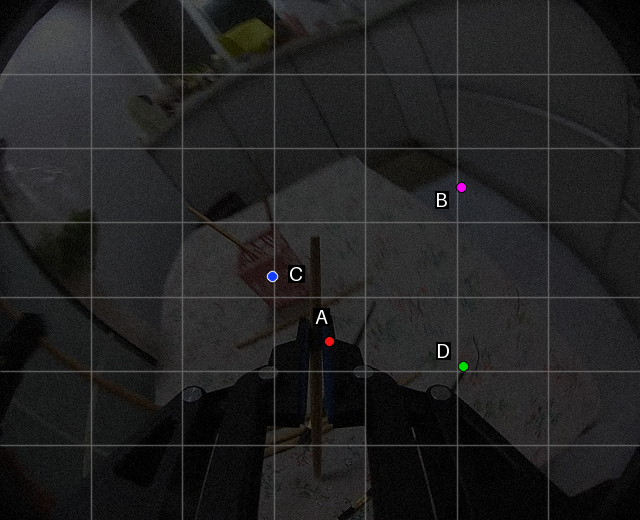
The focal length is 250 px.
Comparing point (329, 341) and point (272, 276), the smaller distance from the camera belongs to point (329, 341).
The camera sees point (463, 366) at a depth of 20 cm.
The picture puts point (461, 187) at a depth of 81 cm.
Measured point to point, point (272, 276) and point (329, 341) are 24 cm apart.
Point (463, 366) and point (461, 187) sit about 84 cm from each other.
